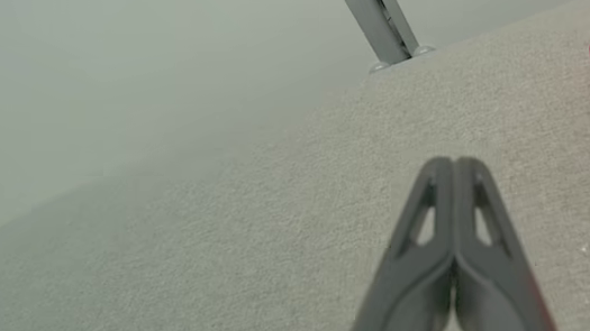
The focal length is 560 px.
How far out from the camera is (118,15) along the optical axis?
0.846m

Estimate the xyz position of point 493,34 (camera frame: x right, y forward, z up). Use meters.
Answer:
(0.159, 0.429, 0.109)

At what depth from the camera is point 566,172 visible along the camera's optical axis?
247mm

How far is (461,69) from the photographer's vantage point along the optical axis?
393 mm

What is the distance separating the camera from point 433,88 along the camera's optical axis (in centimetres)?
39.0

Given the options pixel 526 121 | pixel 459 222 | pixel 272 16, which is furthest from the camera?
pixel 272 16

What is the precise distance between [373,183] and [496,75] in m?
0.116

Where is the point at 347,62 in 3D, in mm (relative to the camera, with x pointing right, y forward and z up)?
(73, 795, 147)

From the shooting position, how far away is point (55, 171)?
1.093 meters

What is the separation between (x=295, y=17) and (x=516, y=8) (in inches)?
11.72

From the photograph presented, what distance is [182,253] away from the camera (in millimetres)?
401

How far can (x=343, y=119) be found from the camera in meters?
0.429

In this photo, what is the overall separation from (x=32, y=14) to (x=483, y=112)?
29.51 inches

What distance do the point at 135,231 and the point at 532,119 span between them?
31.6cm

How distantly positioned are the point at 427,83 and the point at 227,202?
0.167 m

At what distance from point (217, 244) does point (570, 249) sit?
0.763ft

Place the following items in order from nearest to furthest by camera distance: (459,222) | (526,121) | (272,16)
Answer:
1. (459,222)
2. (526,121)
3. (272,16)

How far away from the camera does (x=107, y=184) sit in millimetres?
624

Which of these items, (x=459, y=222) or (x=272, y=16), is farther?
(x=272, y=16)

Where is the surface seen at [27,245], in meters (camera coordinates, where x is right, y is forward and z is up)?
(-0.239, 0.599, -0.073)

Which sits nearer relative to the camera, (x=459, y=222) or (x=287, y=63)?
(x=459, y=222)

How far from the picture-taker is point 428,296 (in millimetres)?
75
